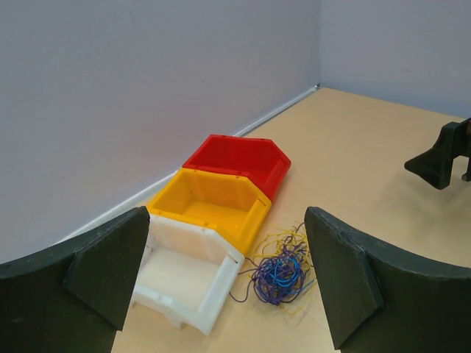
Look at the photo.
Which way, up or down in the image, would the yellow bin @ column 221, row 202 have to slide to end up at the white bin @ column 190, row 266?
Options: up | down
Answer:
down
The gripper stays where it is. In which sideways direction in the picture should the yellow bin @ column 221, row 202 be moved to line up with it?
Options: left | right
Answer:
right
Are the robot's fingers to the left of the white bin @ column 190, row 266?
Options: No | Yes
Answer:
No
